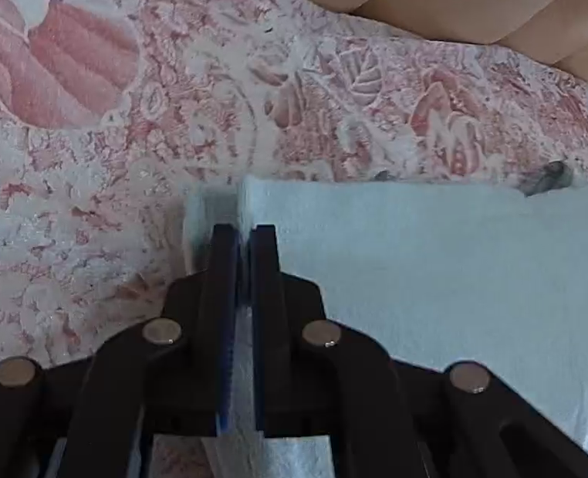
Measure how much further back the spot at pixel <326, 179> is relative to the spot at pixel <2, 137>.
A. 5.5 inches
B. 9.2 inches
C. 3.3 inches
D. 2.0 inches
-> C. 3.3 inches
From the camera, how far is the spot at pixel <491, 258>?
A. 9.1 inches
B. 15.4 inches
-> A. 9.1 inches
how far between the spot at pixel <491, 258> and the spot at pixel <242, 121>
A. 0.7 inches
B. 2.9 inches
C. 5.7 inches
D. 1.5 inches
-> C. 5.7 inches
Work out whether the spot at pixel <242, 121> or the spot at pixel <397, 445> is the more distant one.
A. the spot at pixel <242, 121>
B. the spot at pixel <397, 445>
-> A. the spot at pixel <242, 121>
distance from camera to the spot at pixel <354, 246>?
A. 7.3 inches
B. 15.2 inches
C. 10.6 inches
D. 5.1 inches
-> A. 7.3 inches
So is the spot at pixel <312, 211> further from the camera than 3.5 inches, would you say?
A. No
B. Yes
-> B. Yes
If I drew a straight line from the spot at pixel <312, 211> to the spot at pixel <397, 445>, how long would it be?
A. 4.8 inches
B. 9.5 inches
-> A. 4.8 inches
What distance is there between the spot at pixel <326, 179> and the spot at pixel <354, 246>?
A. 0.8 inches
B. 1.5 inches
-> B. 1.5 inches
